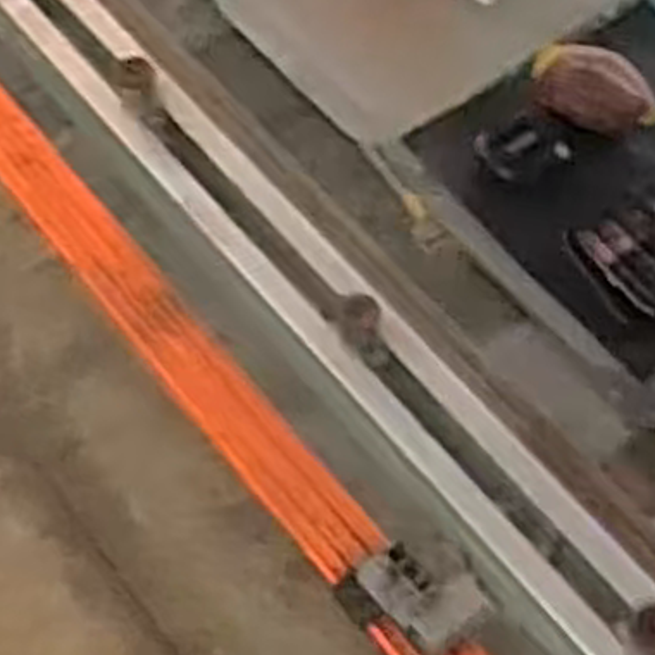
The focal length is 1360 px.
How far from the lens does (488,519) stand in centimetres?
69.4

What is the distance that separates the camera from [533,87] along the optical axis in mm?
842

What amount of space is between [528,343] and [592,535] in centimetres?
13.8

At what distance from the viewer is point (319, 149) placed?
857 millimetres

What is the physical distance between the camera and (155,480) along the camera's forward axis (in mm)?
1578

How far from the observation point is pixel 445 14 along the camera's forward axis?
36.31 inches

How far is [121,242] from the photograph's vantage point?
1186mm

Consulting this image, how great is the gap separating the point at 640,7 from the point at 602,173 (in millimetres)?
151

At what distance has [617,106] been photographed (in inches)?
32.38

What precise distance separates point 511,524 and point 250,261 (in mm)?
219

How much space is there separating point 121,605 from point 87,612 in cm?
3.8

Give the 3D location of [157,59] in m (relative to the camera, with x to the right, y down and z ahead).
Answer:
(-0.108, -0.171, 0.881)

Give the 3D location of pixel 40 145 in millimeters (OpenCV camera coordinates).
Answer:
(-256, -162, 1236)

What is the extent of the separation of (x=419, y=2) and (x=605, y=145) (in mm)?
190

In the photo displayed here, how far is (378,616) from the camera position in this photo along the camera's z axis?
0.969 meters

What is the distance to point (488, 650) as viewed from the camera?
95.3 centimetres

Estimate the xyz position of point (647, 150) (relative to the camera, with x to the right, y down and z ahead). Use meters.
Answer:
(0.193, -0.106, 0.813)
